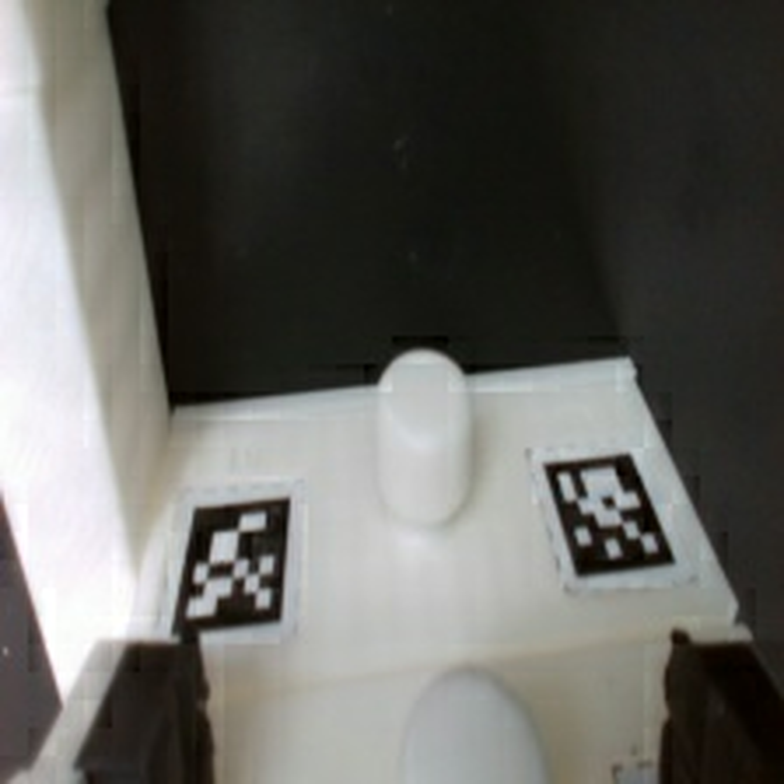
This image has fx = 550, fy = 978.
Query: In the real world, how wide is the stubby rounded knob?
Result: 0.017 m
Query: Report the depth value at the stubby rounded knob.
Result: 0.106 m
